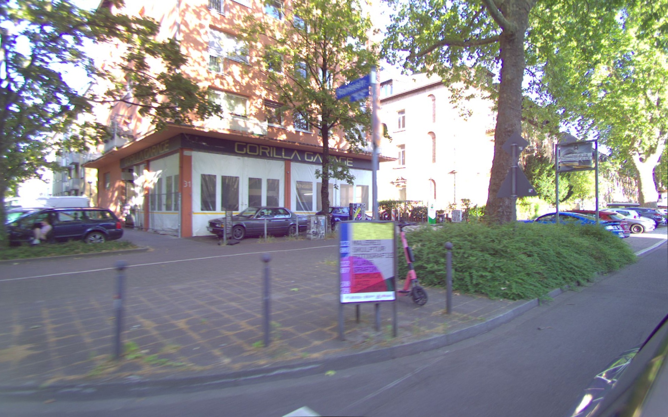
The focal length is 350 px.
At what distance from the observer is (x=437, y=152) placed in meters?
32.8

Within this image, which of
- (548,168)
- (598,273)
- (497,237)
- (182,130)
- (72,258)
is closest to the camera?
(497,237)

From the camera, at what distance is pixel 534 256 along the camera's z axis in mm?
6573

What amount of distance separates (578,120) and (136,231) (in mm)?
39987

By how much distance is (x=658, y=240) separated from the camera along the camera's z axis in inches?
668

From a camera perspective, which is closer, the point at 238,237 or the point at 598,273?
the point at 598,273

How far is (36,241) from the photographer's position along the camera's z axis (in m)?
11.4

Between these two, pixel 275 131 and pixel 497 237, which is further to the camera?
pixel 275 131

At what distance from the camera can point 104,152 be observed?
2157 cm

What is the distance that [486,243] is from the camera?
678 cm

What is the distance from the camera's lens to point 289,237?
1489cm

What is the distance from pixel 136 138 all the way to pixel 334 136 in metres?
10.7

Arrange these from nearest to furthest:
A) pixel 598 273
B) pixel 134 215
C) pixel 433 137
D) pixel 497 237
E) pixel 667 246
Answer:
pixel 497 237 → pixel 598 273 → pixel 667 246 → pixel 134 215 → pixel 433 137

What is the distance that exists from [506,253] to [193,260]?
7.47m

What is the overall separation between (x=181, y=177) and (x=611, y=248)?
15.7 m

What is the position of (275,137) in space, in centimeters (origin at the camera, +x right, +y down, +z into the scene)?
(-288, -345, 1845)

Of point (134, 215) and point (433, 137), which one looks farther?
point (433, 137)

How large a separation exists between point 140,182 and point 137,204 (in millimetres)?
1319

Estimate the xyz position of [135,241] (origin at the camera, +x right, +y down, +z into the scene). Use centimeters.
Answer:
(-786, 143, 1400)

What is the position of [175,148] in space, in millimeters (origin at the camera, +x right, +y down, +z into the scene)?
(-7184, -2526, 16163)

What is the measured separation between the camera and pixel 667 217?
2876 cm

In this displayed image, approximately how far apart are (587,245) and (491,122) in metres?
30.2

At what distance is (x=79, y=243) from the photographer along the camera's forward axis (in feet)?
35.0
